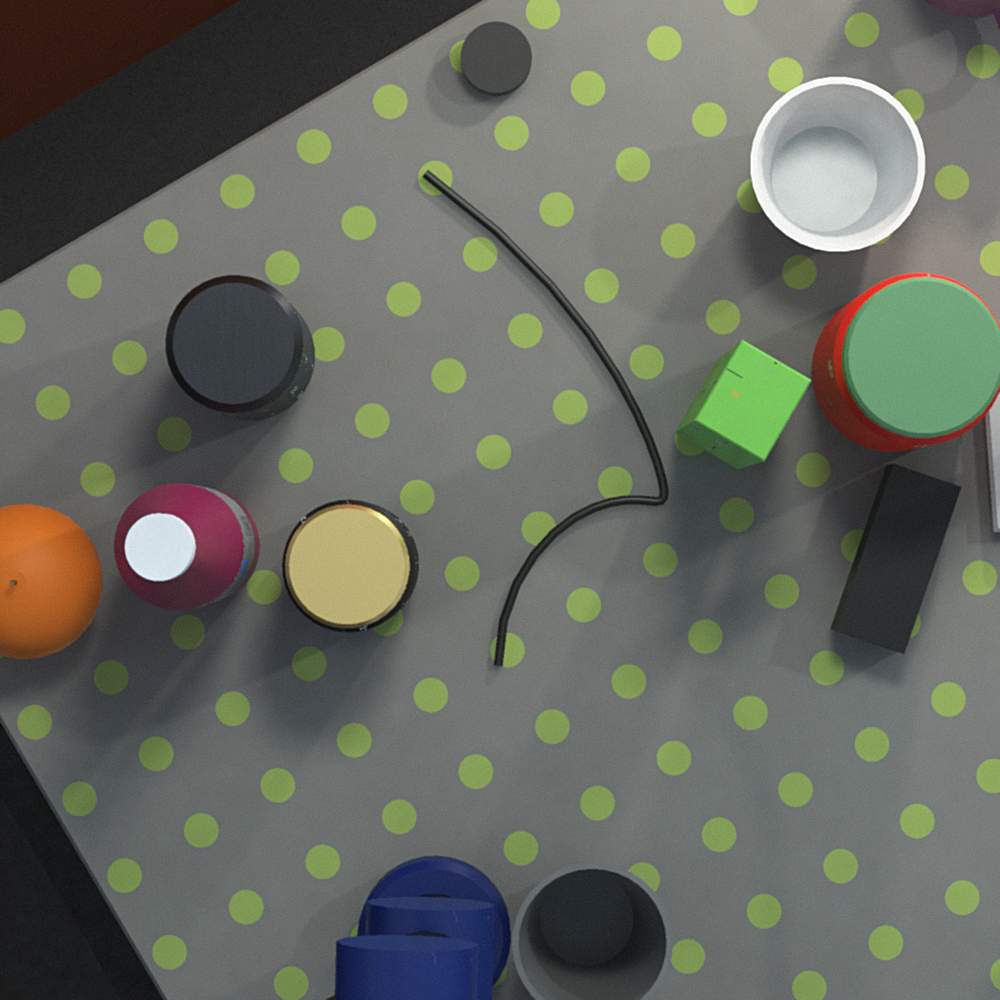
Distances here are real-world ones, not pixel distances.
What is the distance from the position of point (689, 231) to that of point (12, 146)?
3.006 ft

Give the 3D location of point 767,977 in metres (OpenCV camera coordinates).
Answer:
(0.137, 0.244, 1.831)

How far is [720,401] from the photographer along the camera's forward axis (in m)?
1.65

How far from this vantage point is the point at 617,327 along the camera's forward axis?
1.83m

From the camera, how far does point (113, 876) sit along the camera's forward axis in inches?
72.08

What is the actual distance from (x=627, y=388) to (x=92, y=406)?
27.4 cm

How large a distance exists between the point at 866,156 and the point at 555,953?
0.44 metres

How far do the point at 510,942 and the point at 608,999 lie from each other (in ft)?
0.24

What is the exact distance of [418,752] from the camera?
1.83 meters

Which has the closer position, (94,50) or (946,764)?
(946,764)

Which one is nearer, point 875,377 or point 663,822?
point 875,377

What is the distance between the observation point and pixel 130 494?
6.014 ft

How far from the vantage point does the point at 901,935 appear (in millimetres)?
1831

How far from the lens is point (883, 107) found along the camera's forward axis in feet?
5.81

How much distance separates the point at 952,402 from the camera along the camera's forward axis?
1689 mm

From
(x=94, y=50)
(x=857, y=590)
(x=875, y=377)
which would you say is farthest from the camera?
(x=94, y=50)

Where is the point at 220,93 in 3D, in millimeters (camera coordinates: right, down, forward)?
(-204, -297, 2622)
